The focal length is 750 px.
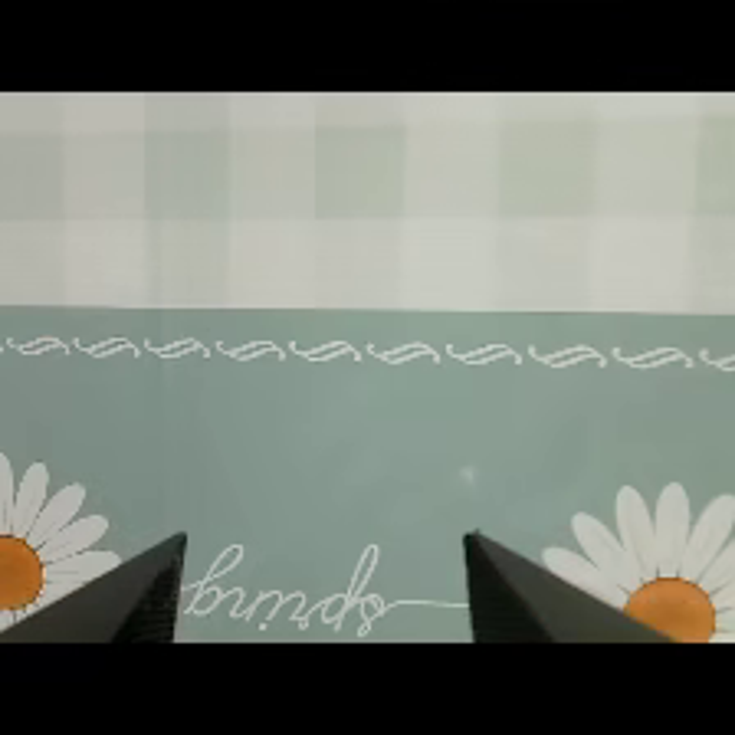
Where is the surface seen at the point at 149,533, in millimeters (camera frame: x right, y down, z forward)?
(-83, 60, 370)

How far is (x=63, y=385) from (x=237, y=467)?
0.312ft

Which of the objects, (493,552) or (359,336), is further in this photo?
(359,336)

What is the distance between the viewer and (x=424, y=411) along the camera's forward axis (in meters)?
0.343

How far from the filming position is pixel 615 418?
1.083 feet

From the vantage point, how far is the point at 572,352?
33.0cm

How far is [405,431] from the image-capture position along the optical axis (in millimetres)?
345

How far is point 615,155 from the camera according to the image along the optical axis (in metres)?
0.318

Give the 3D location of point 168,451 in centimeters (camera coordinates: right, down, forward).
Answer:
(-7.2, 2.0, 36.3)

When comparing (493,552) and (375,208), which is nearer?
(493,552)

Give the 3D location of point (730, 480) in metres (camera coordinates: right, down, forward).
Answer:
(0.177, 0.030, 0.325)

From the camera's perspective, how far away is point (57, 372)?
0.368 m

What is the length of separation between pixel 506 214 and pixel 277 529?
0.583 feet

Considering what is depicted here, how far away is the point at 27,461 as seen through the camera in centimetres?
37.6

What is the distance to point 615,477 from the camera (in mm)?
333

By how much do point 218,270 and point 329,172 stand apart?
0.222ft

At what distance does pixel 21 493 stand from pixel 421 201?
24.1 cm

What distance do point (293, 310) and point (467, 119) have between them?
0.112 metres

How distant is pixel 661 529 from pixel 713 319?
9.3cm

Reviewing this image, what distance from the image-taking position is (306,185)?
0.339 m

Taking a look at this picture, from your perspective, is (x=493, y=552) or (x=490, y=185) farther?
(x=490, y=185)
